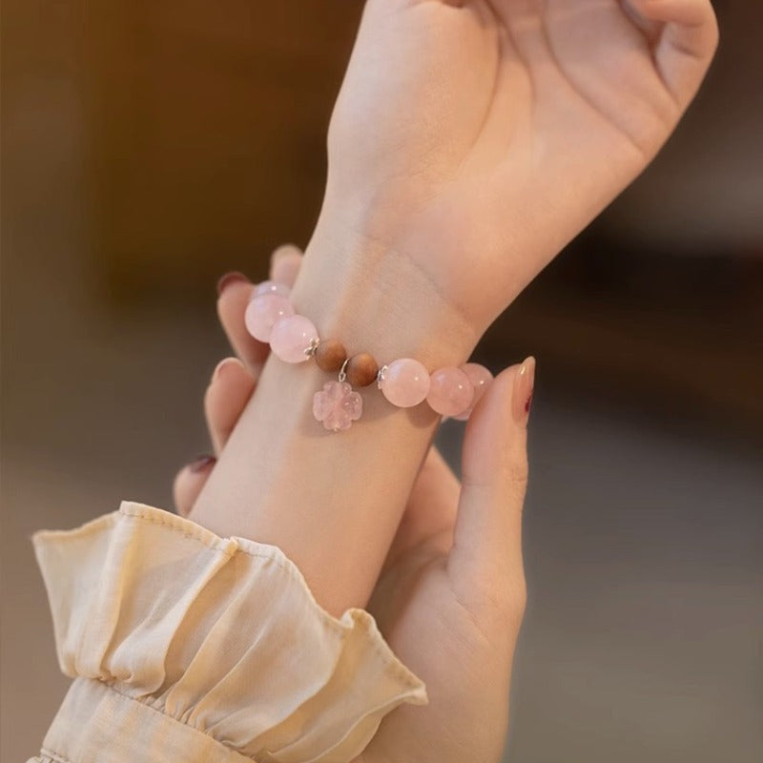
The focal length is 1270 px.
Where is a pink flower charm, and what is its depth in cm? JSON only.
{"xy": [337, 405], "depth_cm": 35.2}
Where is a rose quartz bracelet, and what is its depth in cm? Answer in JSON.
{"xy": [357, 366], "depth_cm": 35.0}
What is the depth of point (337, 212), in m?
0.366
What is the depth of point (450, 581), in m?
0.356
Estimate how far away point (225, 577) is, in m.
0.339
